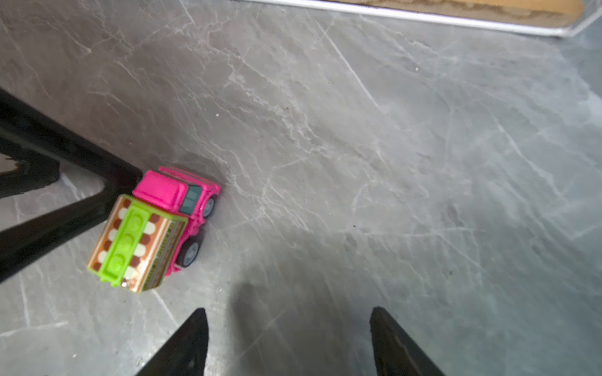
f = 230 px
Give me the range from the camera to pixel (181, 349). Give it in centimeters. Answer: I'd say 7.1 cm.
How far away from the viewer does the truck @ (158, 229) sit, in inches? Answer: That's 3.5 in.
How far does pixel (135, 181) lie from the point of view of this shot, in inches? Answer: 3.9 in.
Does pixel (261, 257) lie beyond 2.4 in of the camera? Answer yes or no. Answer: Yes
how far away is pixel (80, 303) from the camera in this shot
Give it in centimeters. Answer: Looks like 11.3 cm.
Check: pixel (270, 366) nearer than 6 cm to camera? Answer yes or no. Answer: No
